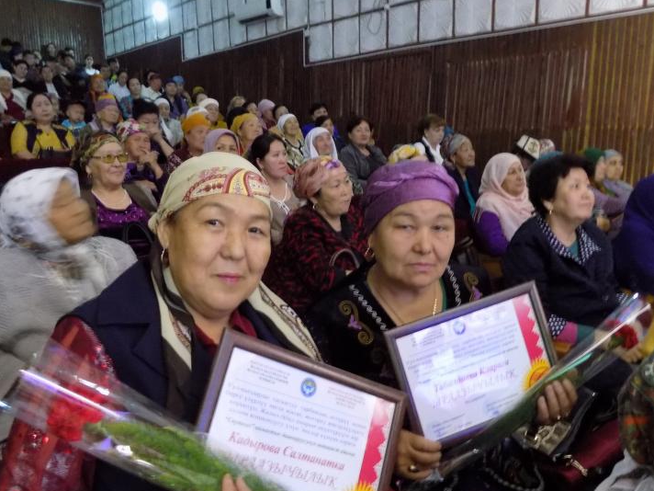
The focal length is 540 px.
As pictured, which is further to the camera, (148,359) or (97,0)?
(97,0)

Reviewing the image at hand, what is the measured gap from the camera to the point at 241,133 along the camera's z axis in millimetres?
6143

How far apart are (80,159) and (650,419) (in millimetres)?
3299

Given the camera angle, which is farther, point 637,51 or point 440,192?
point 637,51

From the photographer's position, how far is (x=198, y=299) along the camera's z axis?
1.12m

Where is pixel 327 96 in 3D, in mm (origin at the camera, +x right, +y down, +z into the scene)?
(6, -2818, 10407)

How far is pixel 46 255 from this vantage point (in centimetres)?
175

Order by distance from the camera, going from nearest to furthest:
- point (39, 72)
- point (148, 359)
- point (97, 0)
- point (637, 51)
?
point (148, 359) → point (637, 51) → point (39, 72) → point (97, 0)

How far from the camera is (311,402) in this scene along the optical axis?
101cm

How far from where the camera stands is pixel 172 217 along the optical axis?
1187 millimetres

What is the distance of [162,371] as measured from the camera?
100cm

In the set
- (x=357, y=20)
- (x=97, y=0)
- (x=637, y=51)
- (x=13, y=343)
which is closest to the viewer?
(x=13, y=343)

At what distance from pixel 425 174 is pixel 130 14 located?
1698 centimetres

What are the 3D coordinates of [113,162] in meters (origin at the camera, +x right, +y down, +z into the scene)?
(-1.26, -0.49, 3.21)

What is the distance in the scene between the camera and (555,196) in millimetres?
2625

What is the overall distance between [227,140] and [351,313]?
329 cm

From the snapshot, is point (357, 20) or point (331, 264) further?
point (357, 20)

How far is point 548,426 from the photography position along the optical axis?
4.92 feet

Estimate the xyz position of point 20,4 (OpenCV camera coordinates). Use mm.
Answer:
(-9020, -7071, 16236)

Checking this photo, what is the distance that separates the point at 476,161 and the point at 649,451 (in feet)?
25.6

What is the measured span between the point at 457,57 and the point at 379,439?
799cm

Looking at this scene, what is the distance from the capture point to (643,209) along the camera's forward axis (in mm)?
3216

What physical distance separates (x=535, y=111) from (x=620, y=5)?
153cm
